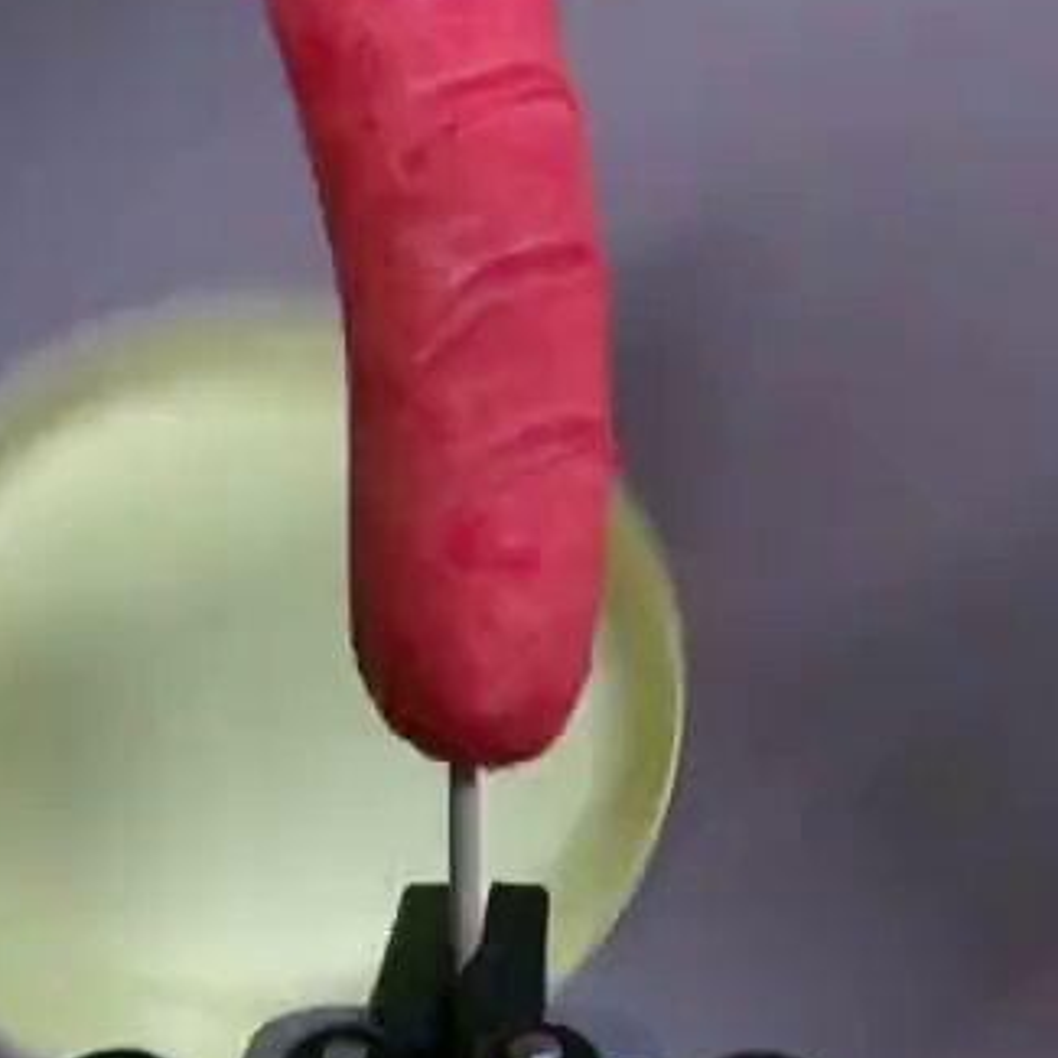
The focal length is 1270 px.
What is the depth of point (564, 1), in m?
0.272
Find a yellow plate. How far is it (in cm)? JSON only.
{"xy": [53, 691], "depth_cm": 27.9}
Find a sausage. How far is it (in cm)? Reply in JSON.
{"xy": [447, 268], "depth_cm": 11.3}
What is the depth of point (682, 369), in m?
0.297
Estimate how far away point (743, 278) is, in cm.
29.5
